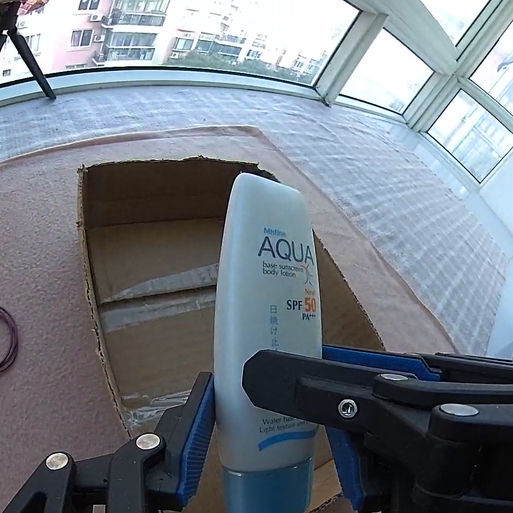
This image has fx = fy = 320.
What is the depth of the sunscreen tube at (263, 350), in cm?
12.0
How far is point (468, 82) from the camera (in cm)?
98.0
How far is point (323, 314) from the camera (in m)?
0.249
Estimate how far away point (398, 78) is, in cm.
93.7
